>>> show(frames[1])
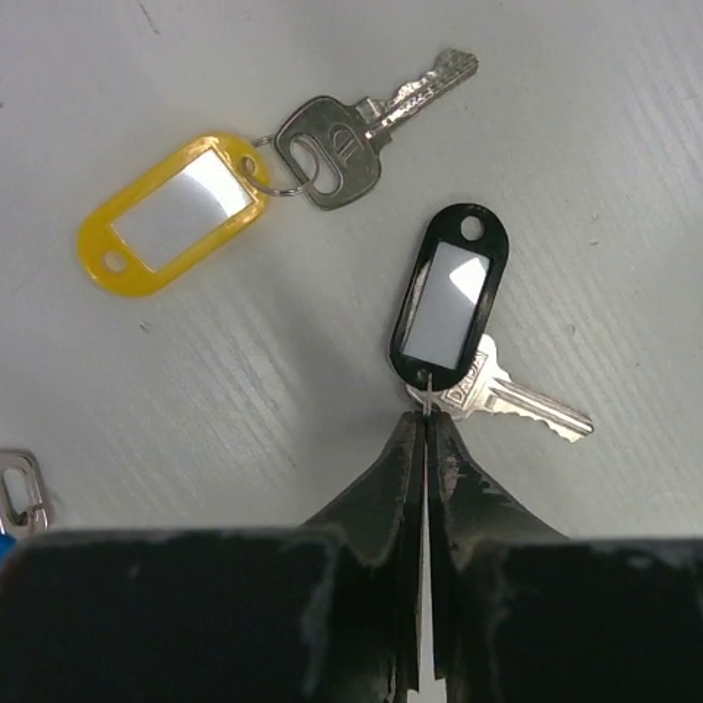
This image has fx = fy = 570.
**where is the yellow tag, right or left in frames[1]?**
left

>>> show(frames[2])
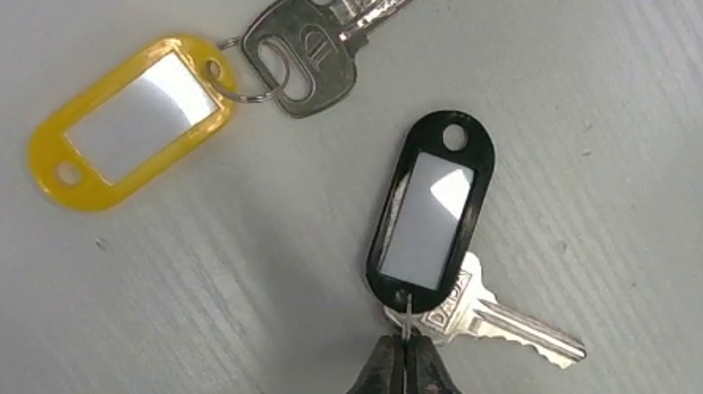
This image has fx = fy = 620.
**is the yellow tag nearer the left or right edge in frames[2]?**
left

